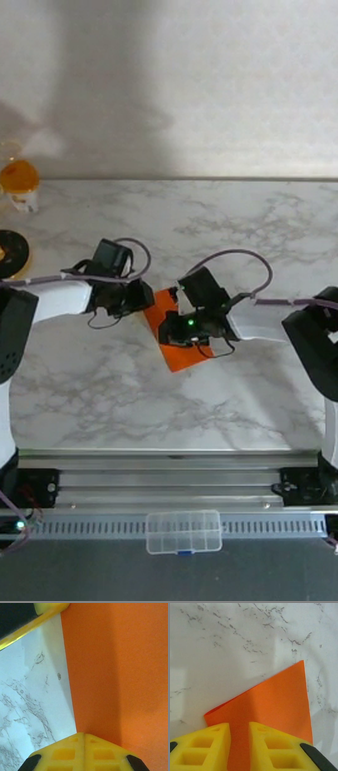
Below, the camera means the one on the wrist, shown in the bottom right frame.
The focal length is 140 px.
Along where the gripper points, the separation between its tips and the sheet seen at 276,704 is 0.9 in.
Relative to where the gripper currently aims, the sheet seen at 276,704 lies 1.2 in to the right and 0.2 in up.
